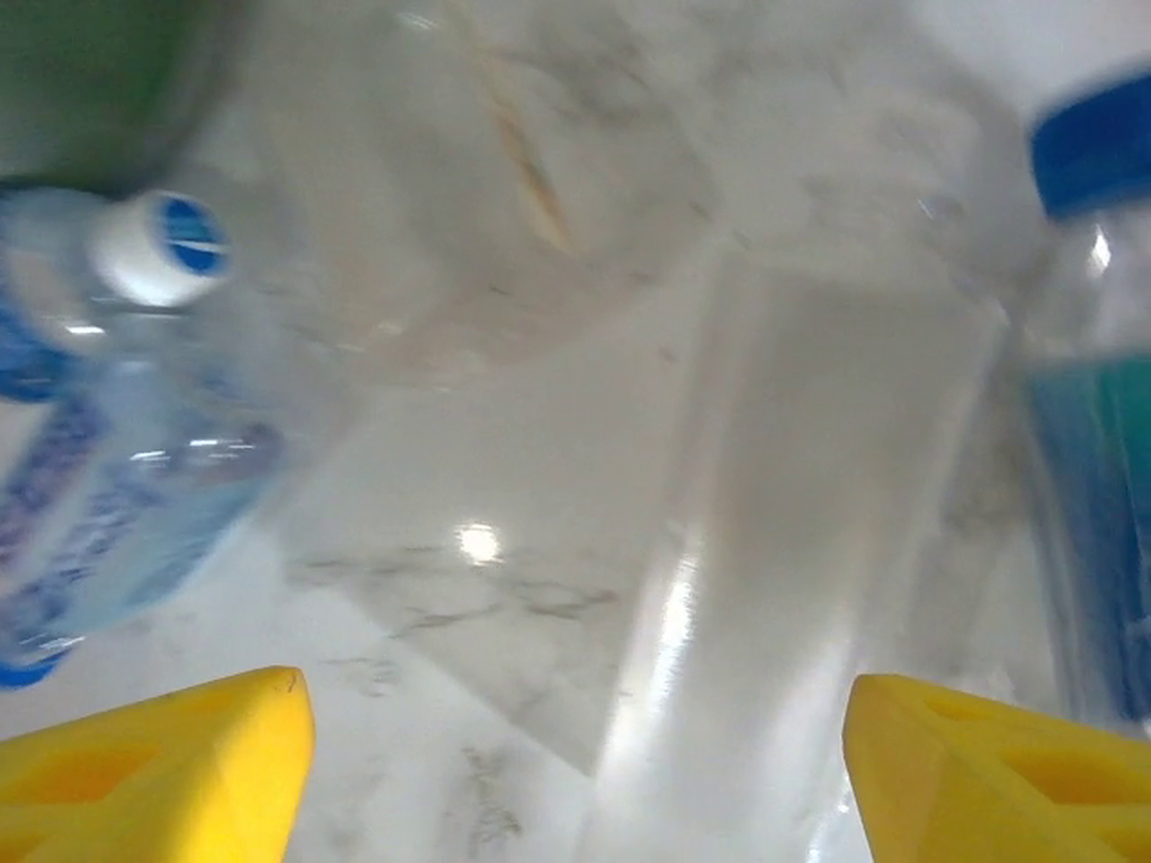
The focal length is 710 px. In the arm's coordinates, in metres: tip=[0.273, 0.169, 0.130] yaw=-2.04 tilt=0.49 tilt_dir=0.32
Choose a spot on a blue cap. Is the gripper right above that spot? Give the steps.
Blue cap: pixel (1092, 142)
Spot straight below the gripper: (727, 530)
Error right in the image ≈ 0.074 m
Error up in the image ≈ 0.089 m
Image right, in the arm's axes = (cos(yaw), sin(yaw)) = (cos(-2.04), sin(-2.04)) = (-0.452, -0.892)
Image up, in the arm's axes = (-sin(yaw), cos(yaw)) = (0.892, -0.452)
Move = error right · image right + error up · image up = 0.074 · (-0.452, -0.892) + 0.089 · (0.892, -0.452) = (0.046, -0.106) m
New position = tip + move = (0.273, 0.169) + (0.046, -0.106) = (0.319, 0.063) m
Distance to move = √(0.046² + (-0.106)²) = 0.116 m
Lined up (within 0.02 m)? 0.116 ≥ 0.02, so no
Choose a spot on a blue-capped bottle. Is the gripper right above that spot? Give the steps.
Blue-capped bottle: pixel (153, 450)
Spot straight below the gripper: (727, 530)
Error right in the image ≈ -0.151 m
Error up in the image ≈ 0.023 m
Image right, in the arm's axes = (cos(yaw), sin(yaw)) = (cos(-2.04), sin(-2.04)) = (-0.452, -0.892)
Image up, in the arm's axes = (-sin(yaw), cos(yaw)) = (0.892, -0.452)
Move = error right · image right + error up · image up = -0.151 · (-0.452, -0.892) + 0.023 · (0.892, -0.452) = (0.089, 0.124) m
New position = tip + move = (0.273, 0.169) + (0.089, 0.124) = (0.362, 0.293) m
Distance to move = √(0.089² + 0.124²) = 0.153 m
Lined up (within 0.02 m)? 0.153 ≥ 0.02, so no
